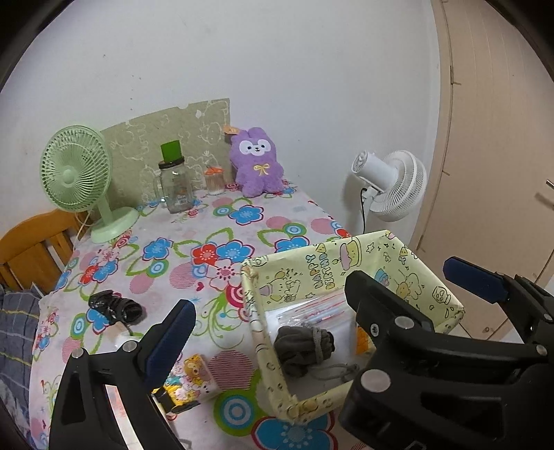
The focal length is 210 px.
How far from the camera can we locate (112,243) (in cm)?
43.0

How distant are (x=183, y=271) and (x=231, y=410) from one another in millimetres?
249

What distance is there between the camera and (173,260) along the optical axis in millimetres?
375

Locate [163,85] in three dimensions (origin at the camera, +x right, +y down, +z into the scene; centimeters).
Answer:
(-33.9, -45.9, 42.9)

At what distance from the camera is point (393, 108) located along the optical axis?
2.328 feet

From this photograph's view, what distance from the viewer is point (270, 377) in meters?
0.125

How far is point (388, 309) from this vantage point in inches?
2.75

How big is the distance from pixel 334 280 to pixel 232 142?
1.681 ft

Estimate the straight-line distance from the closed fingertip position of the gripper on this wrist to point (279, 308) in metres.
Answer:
0.147

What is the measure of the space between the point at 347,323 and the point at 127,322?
12.11 inches

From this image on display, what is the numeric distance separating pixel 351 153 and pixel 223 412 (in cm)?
89.6

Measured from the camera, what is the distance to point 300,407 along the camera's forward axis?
0.105 metres

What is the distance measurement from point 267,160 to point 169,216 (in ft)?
1.021

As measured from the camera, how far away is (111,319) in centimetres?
23.9

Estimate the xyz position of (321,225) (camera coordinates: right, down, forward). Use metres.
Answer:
(0.092, -0.036, 0.459)

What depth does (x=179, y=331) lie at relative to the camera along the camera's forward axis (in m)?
0.089

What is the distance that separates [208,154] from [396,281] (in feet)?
2.036

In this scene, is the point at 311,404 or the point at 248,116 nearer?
the point at 311,404

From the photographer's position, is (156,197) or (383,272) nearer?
(383,272)

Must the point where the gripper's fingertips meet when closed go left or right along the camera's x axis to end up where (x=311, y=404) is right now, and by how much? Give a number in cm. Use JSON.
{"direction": "right", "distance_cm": 2.1}

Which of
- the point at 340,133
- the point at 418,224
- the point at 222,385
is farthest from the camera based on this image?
the point at 418,224

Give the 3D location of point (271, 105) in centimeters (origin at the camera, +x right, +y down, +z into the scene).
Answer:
(-2.5, -44.1, 58.6)

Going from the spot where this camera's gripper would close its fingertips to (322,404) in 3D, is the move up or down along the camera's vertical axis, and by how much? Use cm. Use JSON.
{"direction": "down", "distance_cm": 6.9}

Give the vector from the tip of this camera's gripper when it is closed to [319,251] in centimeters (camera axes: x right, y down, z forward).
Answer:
(4.5, -2.4, 10.9)

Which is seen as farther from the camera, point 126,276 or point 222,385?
point 126,276

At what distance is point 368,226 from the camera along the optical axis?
1.098 m

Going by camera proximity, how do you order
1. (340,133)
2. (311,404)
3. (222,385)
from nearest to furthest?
1. (311,404)
2. (222,385)
3. (340,133)
